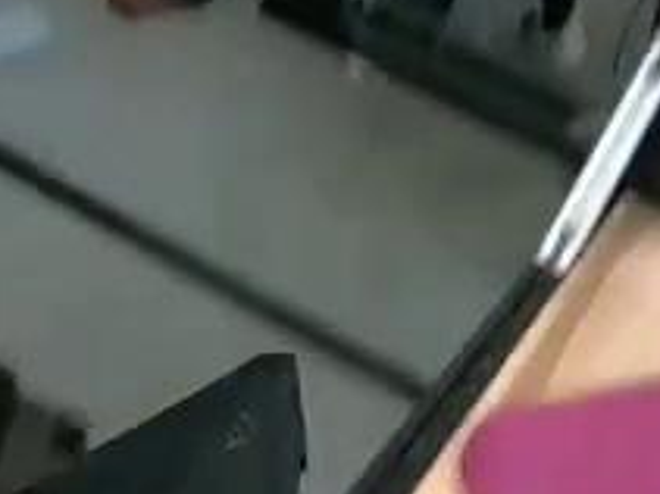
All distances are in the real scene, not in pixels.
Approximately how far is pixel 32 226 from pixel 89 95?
0.464 metres

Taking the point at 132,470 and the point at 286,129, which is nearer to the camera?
the point at 132,470

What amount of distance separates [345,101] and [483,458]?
6.762ft

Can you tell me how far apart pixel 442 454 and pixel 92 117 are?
6.025 feet

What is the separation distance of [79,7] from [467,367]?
88.09 inches

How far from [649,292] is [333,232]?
145.7 centimetres

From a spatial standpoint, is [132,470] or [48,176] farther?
[48,176]

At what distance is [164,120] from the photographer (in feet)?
7.233

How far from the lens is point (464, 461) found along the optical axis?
422 mm

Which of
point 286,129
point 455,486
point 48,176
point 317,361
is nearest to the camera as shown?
point 455,486

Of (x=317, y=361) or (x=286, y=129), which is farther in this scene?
(x=286, y=129)

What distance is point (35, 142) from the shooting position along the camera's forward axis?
2.043 m

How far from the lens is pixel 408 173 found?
7.369 feet

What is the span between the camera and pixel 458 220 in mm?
2129

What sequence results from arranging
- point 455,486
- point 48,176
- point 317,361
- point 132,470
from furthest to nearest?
point 48,176, point 317,361, point 455,486, point 132,470

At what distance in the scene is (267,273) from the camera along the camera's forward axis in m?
1.866

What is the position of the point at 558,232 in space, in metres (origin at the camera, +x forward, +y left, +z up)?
(0.563, -0.129, 0.008)

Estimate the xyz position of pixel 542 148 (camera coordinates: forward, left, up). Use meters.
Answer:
(0.662, -0.141, 0.065)

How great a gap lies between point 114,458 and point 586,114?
61.4 centimetres

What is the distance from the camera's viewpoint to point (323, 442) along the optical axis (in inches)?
61.21

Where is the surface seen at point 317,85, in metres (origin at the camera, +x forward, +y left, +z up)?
(2.487, 0.022, 0.385)

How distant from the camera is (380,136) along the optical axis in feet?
7.709

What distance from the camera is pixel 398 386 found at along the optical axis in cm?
169.6
